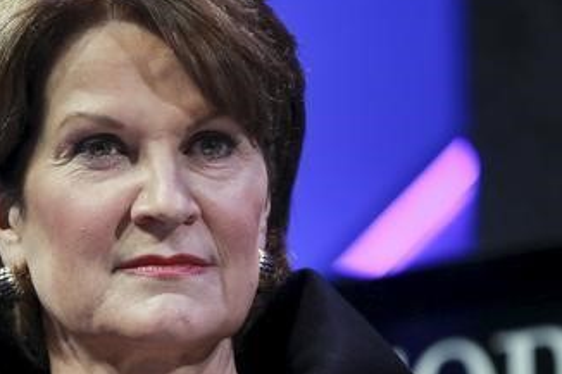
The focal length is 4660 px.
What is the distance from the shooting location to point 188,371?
442 centimetres

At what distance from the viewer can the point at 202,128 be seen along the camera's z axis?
14.2 ft

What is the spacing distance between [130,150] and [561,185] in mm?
2836

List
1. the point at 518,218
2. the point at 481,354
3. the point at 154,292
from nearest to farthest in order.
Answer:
the point at 154,292
the point at 481,354
the point at 518,218

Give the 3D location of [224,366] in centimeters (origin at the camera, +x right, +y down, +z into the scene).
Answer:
(-5, 17, 449)

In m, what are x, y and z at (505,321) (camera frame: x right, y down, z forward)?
(0.29, 0.17, 5.98)

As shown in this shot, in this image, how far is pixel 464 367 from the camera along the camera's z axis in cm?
604

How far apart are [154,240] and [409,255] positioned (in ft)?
9.66

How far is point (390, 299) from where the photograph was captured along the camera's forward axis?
20.3 ft

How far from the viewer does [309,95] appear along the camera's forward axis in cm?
752

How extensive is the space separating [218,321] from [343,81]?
324 centimetres

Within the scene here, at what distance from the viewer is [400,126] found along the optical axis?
7346 mm

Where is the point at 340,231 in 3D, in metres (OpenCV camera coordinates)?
(0.09, 0.07, 7.39)

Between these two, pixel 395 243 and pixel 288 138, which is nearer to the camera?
pixel 288 138

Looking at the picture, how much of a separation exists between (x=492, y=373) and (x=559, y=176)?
1121 mm

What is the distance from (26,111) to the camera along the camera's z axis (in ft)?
14.6

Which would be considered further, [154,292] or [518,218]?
[518,218]

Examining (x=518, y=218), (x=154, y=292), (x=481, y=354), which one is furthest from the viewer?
(x=518, y=218)

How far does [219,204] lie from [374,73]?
3174 millimetres

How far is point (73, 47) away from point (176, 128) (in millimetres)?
161

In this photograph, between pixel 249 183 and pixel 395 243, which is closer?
pixel 249 183

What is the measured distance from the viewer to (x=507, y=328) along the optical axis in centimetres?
598

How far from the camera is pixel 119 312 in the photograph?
4293 millimetres
